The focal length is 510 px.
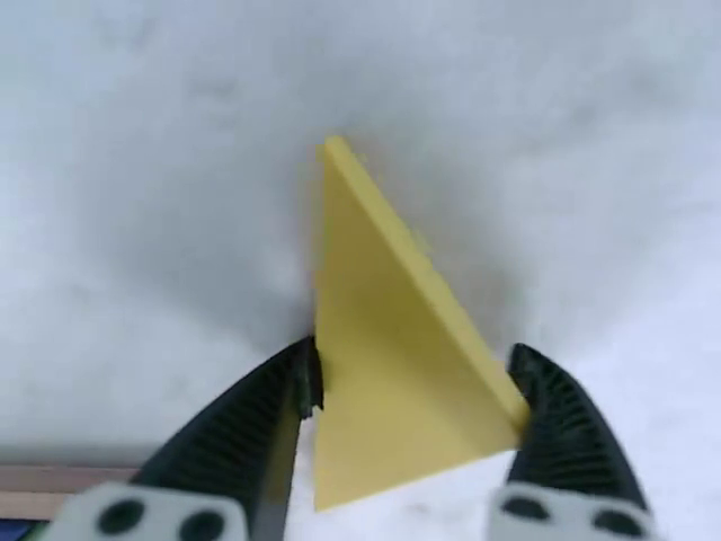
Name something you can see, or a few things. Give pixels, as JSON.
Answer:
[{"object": "yellow triangle", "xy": [393, 383]}]

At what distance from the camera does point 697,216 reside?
0.09m

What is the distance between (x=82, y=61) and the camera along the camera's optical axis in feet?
0.28

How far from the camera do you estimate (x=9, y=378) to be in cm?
11.7

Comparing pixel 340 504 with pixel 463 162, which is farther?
pixel 340 504

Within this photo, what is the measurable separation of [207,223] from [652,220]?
0.273 ft

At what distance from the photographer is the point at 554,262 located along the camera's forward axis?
0.323ft

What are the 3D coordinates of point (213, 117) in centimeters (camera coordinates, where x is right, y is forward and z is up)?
(-2.8, 8.8, 2.6)

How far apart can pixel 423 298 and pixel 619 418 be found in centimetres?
6.1

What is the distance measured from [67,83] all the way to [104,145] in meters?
0.01

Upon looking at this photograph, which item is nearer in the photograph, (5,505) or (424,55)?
(424,55)

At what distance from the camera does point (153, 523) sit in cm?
6.9

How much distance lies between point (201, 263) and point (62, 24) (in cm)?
4.6

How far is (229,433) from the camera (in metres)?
0.09

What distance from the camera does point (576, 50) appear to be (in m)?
0.08

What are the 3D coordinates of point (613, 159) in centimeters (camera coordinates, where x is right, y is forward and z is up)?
(4.2, 8.9, 1.9)

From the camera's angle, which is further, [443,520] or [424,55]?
[443,520]

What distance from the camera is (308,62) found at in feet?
0.27
